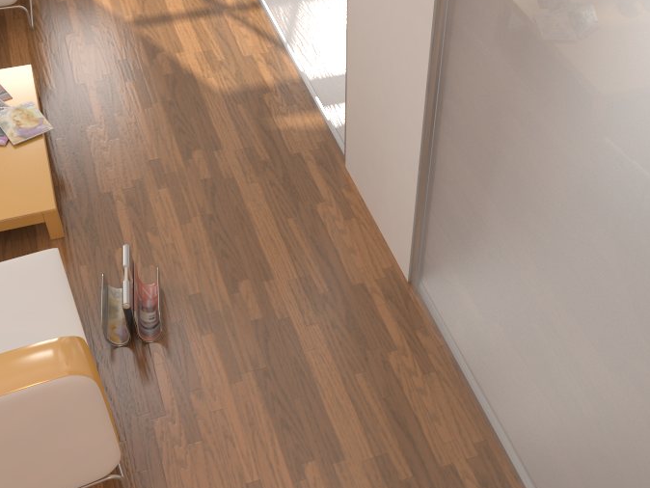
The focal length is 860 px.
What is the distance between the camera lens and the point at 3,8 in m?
4.24

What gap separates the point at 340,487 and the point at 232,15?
9.09ft

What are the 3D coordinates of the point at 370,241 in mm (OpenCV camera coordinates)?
(180, -10, 3333)

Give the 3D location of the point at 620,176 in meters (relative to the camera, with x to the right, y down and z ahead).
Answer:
(0.60, -0.14, 1.71)

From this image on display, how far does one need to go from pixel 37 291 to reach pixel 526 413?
152 centimetres

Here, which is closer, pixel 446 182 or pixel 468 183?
pixel 468 183

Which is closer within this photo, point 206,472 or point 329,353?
point 206,472

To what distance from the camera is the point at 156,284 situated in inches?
124

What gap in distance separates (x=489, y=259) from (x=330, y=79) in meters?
1.47

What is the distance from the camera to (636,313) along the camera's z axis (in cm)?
177

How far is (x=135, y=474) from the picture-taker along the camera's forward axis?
2639 mm

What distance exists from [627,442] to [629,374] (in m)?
0.19

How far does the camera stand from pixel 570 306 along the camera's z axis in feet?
6.70

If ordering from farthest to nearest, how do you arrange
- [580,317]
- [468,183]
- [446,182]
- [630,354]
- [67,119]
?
[67,119] > [446,182] > [468,183] > [580,317] > [630,354]

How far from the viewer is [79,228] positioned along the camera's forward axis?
3394 millimetres

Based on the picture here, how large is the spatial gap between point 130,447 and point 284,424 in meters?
0.48

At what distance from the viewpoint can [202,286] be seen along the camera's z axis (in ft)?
10.4

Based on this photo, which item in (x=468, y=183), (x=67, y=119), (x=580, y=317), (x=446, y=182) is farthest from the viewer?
(x=67, y=119)

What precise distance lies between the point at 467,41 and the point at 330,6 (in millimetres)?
1254

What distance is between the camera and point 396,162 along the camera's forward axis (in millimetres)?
2986

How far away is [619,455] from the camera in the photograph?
77.9 inches

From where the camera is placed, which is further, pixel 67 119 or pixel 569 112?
pixel 67 119

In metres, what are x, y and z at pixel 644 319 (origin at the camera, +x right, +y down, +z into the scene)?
(0.67, 0.16, 1.74)
